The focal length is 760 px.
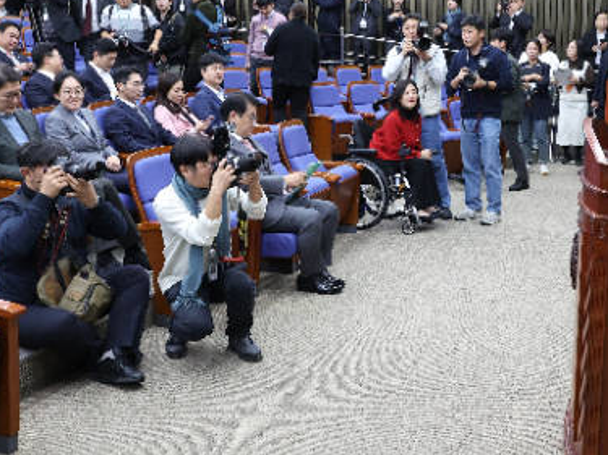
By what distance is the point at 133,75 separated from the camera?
4.36 meters

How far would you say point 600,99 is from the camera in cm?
649

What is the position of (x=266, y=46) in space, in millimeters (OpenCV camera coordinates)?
(-295, -1455, 6072)

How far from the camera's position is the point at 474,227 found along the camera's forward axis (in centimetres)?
506

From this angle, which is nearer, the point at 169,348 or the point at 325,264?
the point at 169,348

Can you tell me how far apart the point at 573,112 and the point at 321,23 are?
12.1ft

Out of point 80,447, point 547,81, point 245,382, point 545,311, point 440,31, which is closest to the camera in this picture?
point 80,447

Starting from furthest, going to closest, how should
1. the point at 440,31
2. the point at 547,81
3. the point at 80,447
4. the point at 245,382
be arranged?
the point at 440,31, the point at 547,81, the point at 245,382, the point at 80,447

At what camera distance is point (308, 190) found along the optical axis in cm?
417

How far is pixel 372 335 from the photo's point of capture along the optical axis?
3.22 m

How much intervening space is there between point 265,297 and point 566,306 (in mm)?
1439

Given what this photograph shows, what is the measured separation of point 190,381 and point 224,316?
664 mm

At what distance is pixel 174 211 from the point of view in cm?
288

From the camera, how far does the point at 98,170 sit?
2.54 metres

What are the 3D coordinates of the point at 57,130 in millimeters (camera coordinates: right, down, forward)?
(-1247, -498, 3959)

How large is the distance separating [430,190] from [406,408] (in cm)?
265

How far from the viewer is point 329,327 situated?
3324 millimetres

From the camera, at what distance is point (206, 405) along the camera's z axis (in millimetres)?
2630

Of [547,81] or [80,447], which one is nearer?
[80,447]

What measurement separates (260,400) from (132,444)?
458mm

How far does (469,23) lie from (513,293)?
6.81 feet

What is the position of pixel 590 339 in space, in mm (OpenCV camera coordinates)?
(701, 273, 1827)

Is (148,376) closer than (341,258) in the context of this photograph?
Yes
